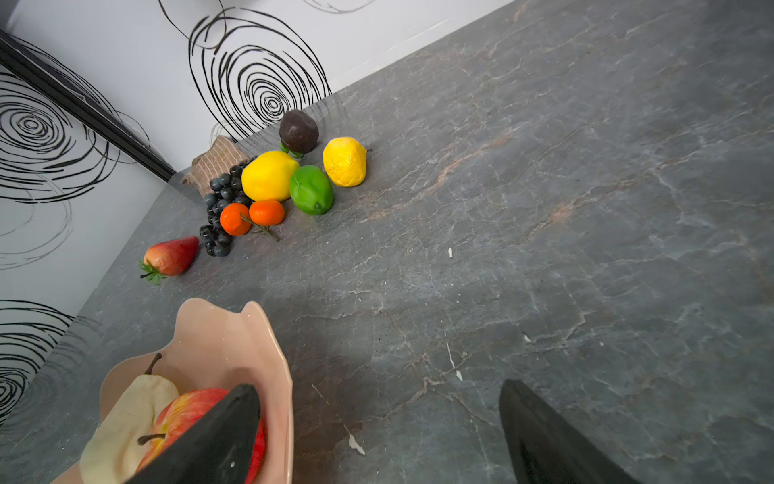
Question: A person stands in front of the camera, facing it. Which of their hands, right or left, is farther from the red apple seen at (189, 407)?
Answer: Left.

Question: Suppose a fan blew on the lemon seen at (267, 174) from the side that faces away from the centre of the picture. Which way would it get pushed, left or right?
Answer: Right.

Question: In photo terms, if a rope tied to the red apple is pulled leftwards, does the red apple move away from the centre or toward the centre?
Answer: Away from the centre.

Question: If the camera panned left, would the lemon's distance from the centre of the view grow?
Answer: No.

